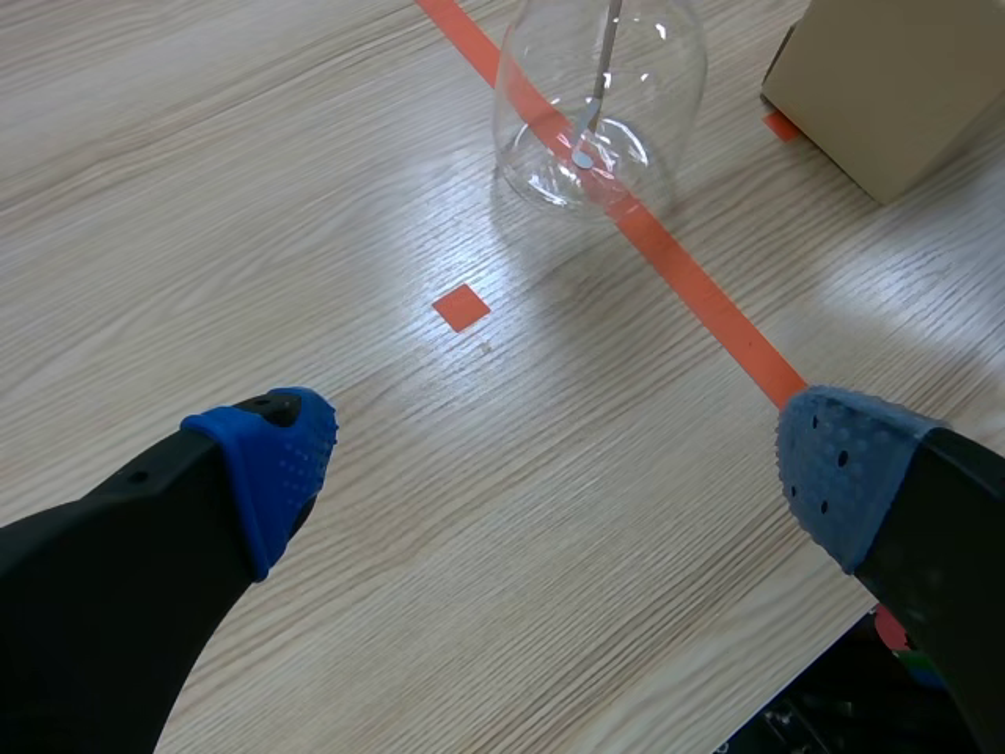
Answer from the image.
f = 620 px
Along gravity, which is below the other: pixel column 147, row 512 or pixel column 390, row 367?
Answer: pixel column 390, row 367
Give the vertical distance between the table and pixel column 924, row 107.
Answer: 51mm
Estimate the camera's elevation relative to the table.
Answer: 260mm
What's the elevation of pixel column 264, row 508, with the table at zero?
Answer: 164mm
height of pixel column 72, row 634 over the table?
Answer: 188mm
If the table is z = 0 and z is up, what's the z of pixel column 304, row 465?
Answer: 159mm
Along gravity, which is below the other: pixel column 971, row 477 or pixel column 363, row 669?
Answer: pixel column 363, row 669
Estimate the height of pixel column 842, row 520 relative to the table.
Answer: 167mm
